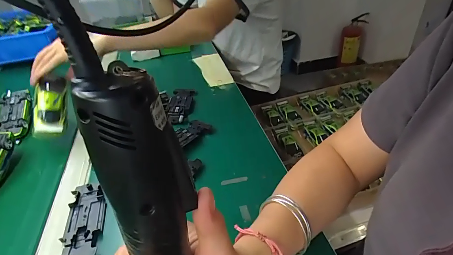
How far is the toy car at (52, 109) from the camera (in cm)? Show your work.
Edge pixels: (49, 74), (49, 136)
Physical span ≈ 11.5 cm
Span in pixels = 136 - 74 = 62 px
Focal length ≈ 270 px
Depth = focal length × physical span / span in pixels = 270 × 11.5 / 62 = 50.1 cm
